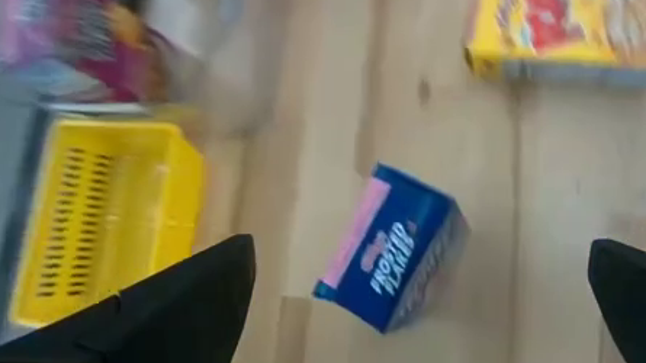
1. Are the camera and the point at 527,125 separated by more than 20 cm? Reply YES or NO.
YES
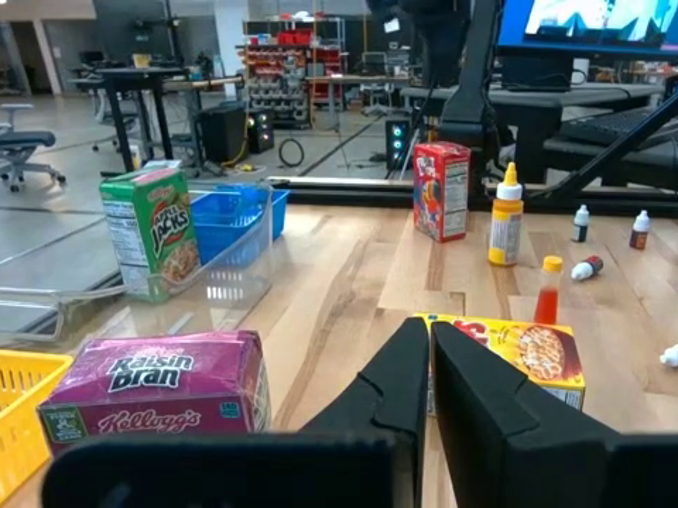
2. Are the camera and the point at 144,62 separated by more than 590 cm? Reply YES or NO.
NO
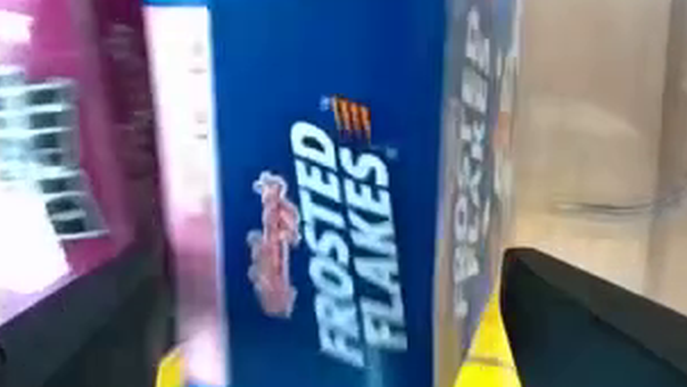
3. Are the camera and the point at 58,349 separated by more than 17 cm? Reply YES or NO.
NO
